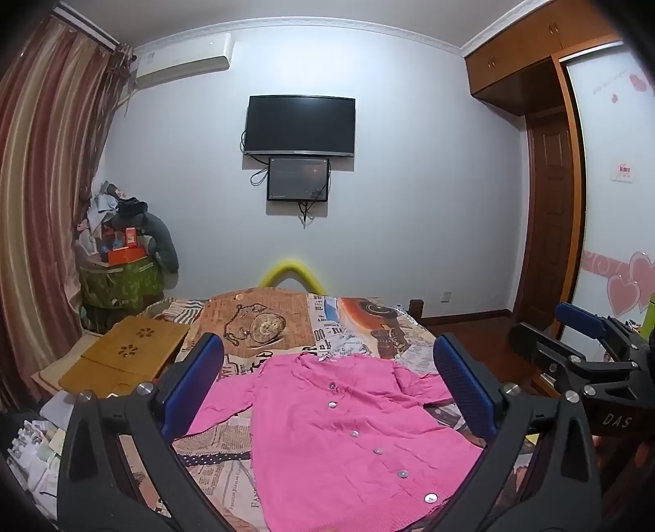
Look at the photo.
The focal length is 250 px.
1. Is the surface at (335, 123) out past 0.7 m from the camera? Write 1 for yes and 0 for no.
1
2. Is the surface at (147, 107) out past 0.5 m from the camera? Write 1 for yes and 0 for no.
1
3. Is the surface at (309, 188) out past 0.7 m from the camera? Write 1 for yes and 0 for no.
1
4. Is the surface at (365, 197) out past 0.77 m from the camera? Write 1 for yes and 0 for no.
1
5. Is the surface at (438, 136) out past 1.2 m from the camera? Write 1 for yes and 0 for no.
1
6. Is the surface at (410, 399) out past 1 m from the camera? Write 1 for yes and 0 for no.
0
7. what is distance between the surface at (438, 136) and the surface at (410, 399)
Roughly is fine.
1.9 m
8. distance from camera to the surface at (403, 175)? Roughly is fine.
1.7 m
